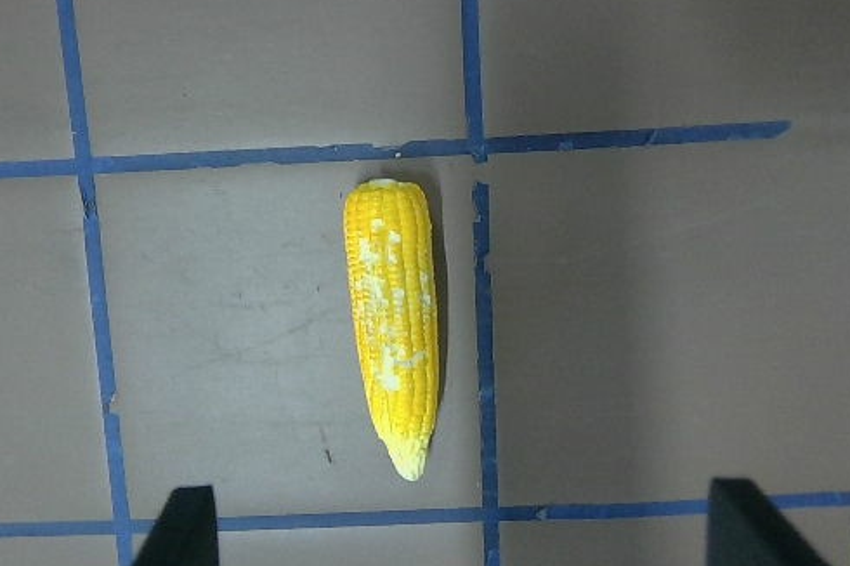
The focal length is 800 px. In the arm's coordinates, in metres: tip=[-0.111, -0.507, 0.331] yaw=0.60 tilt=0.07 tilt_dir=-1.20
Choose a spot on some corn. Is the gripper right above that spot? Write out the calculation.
Corn: pixel (385, 219)
Where the gripper would land: (423, 225)
Offset right in the picture ≈ -0.020 m
Offset up in the picture ≈ 0.006 m
Picture right, in the arm's axes = (cos(yaw), sin(yaw)) = (cos(0.60), sin(0.60)) = (0.825, 0.565)
Picture up, in the arm's axes = (-sin(yaw), cos(yaw)) = (-0.565, 0.825)
Move = offset right · picture right + offset up · picture up = -0.020 · (0.825, 0.565) + 0.006 · (-0.565, 0.825) = (-0.020, -0.006) m
Goal = tip + move = (-0.111, -0.507) + (-0.020, -0.006) = (-0.131, -0.513) m
Length of the move = √((-0.020)² + (-0.006)²) = 0.021 m
Lined up (within 0.02 m)? 0.021 ≥ 0.02, so no
